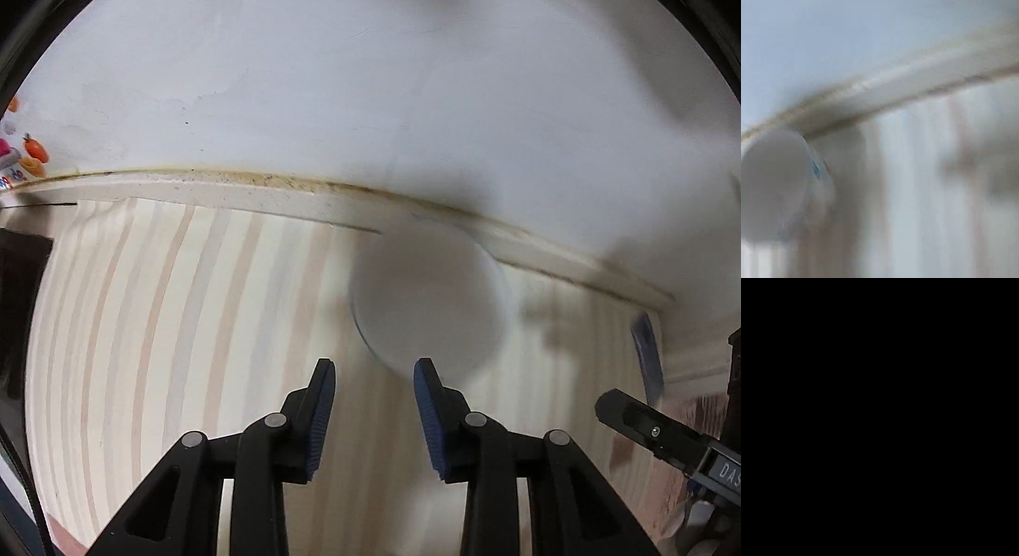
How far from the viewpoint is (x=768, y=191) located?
233mm

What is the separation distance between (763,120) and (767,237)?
0.396ft

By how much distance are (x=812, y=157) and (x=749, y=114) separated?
0.290ft

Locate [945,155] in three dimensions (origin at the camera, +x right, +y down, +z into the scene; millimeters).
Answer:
(54, 11, 234)

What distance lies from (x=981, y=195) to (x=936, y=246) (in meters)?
0.05

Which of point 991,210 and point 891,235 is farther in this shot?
point 891,235

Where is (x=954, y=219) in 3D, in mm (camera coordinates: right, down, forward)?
(58, 58, 211)

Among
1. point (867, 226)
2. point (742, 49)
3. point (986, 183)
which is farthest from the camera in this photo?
point (867, 226)

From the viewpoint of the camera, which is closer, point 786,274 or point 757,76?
point 757,76

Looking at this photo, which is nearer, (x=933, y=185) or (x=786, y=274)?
(x=933, y=185)

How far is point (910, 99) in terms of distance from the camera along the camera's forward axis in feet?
0.86

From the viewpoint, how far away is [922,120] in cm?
25.5

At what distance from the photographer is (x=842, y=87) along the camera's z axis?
24.7 cm

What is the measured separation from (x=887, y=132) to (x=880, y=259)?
0.373 feet

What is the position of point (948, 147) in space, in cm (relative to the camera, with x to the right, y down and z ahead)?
(5.7, 0.5, 23.6)

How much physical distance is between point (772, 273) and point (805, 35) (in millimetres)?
242

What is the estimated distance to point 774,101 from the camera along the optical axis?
250 millimetres

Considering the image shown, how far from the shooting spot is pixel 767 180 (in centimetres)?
23.8

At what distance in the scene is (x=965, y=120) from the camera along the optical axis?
23.7 cm

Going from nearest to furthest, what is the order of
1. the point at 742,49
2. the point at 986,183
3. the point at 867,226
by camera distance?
the point at 742,49 → the point at 986,183 → the point at 867,226

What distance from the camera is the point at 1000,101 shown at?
22.9cm

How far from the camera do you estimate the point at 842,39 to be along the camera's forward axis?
19.7 centimetres
